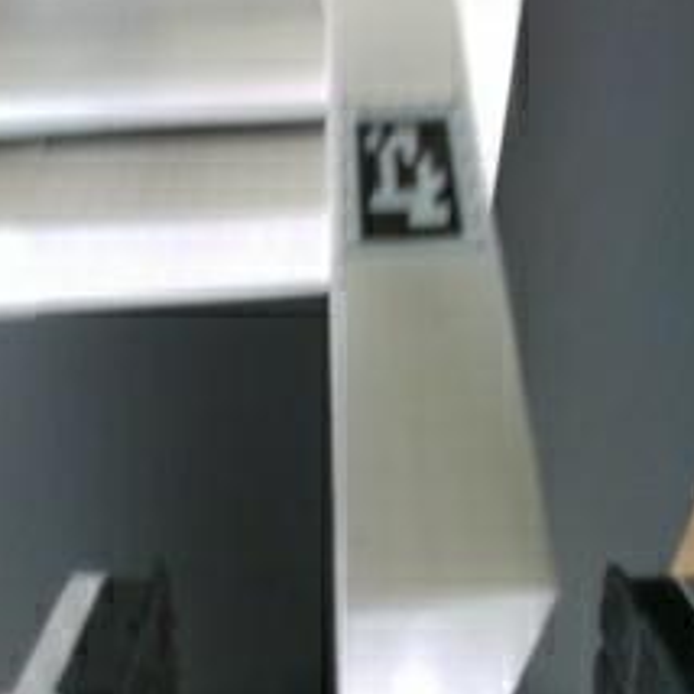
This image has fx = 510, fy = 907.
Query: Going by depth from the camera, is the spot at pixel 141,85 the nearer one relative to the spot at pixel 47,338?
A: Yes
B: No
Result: A
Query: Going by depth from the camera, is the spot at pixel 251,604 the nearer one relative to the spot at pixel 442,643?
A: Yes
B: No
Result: B
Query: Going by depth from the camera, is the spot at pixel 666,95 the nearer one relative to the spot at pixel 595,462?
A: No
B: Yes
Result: B
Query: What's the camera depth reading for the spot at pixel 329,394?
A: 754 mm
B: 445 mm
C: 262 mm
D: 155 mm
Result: C
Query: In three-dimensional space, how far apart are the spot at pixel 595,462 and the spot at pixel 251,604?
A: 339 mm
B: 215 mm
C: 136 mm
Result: B
